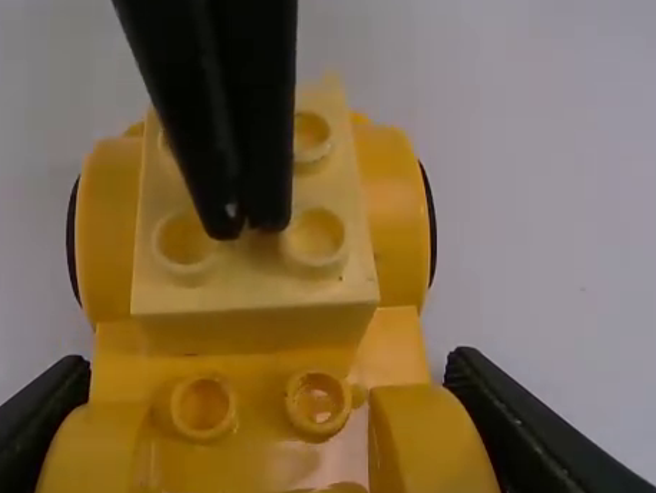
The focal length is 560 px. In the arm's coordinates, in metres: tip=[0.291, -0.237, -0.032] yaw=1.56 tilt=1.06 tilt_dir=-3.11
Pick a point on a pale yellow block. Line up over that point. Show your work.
Pale yellow block: at (254, 288)
Spot straight below the gripper: (268, 384)
Gap right in the image ≈ 0.000 m
Gap up in the image ≈ 0.004 m
Image right, in the arm's axes = (cos(yaw), sin(yaw)) = (cos(1.56), sin(1.56)) = (0.011, 1.000)
Image up, in the arm's axes = (-sin(yaw), cos(yaw)) = (-1.000, 0.011)
Move = gap right × image right + gap up × image up = 0.000 × (0.011, 1.000) + 0.004 × (-1.000, 0.011) = (-0.004, 0.000) m
Target = tip + move = (0.291, -0.237) + (-0.004, 0.000) = (0.287, -0.237) m
Length of the move = √((-0.004)² + 0.000²) = 0.004 m
Already lined up (within 0.02 m)? 0.004 < 0.02, so yes
